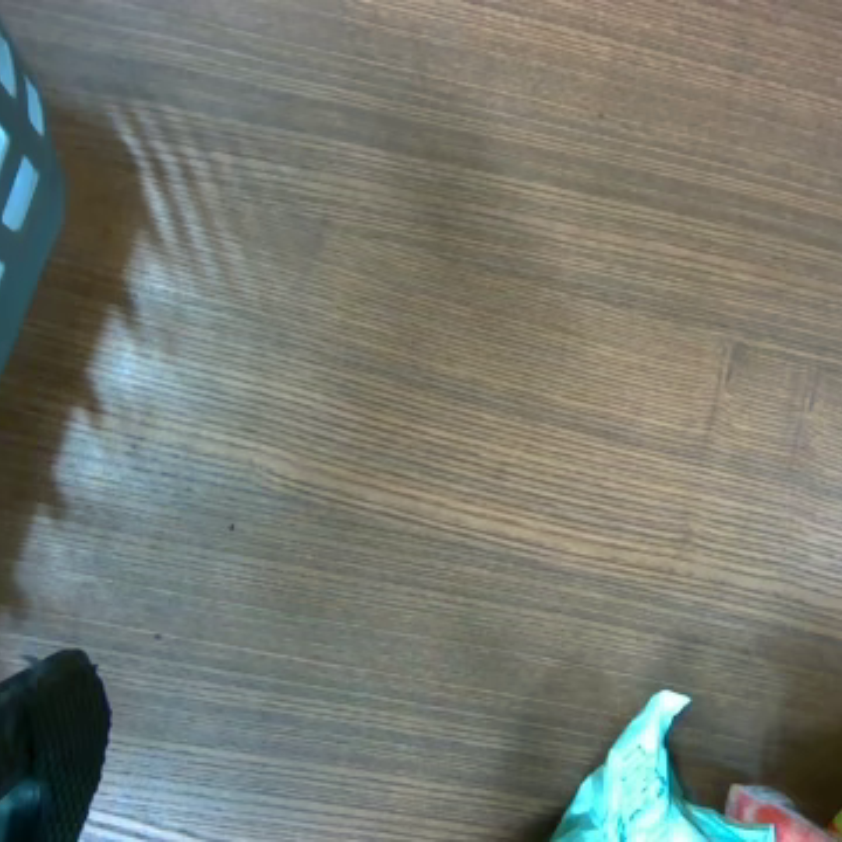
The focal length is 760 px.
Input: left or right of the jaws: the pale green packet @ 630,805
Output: right
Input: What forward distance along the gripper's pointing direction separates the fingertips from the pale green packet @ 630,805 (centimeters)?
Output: about 9.9cm
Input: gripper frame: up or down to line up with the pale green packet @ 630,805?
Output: down
